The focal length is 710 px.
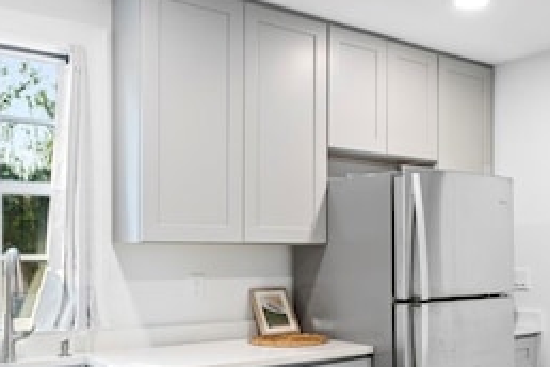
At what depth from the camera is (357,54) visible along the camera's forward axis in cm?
371

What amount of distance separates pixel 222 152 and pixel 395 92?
44.8 inches

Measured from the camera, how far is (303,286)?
361 centimetres

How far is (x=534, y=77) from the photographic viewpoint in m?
4.06

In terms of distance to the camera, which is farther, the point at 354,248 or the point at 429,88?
the point at 429,88

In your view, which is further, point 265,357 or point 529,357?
point 529,357

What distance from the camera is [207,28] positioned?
3206 millimetres

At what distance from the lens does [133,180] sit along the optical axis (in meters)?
3.05

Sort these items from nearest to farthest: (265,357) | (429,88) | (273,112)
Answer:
(265,357) < (273,112) < (429,88)

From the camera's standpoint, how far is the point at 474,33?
3.70 meters

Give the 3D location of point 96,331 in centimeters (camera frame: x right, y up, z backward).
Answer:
(-75, -64, -311)

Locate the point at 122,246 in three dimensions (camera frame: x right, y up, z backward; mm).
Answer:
(-660, -286, -3224)

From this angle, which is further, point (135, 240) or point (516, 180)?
point (516, 180)

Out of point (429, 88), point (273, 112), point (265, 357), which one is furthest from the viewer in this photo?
point (429, 88)

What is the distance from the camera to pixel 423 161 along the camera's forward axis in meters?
4.01

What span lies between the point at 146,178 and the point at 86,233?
389 millimetres

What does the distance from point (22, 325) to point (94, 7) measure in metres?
1.38

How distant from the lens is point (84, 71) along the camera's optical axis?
3218mm

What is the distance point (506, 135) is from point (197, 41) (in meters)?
2.01

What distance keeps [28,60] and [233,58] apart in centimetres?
85

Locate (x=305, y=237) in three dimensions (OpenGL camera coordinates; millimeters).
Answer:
(154, -265, -3415)

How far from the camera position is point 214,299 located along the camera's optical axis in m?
3.45

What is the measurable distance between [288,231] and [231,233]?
306 millimetres
